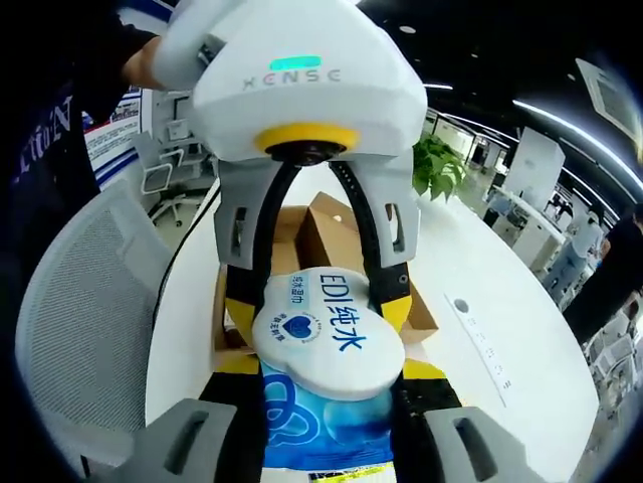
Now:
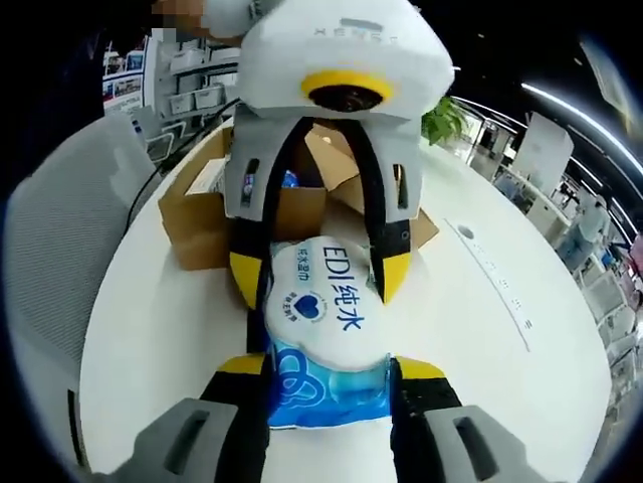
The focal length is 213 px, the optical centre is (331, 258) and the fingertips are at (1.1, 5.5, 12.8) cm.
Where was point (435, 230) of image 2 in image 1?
[433, 328]
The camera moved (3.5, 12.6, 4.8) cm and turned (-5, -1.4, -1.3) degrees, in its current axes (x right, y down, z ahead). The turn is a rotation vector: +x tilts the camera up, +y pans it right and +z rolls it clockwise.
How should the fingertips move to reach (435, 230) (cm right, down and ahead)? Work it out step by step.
In image 1: (433, 328)
Lens distortion: too large to triangulate
Estimated depth ≈ 24.4 cm
Right of the camera ≈ 13.1 cm
Down from the camera ≈ -3.5 cm
Offset = (right, down, depth) - fingertips = (13.1, -3.5, 24.4) - (1.1, 5.5, 12.8) = (12.0, -9.0, 11.6) cm
Between the fingers? no
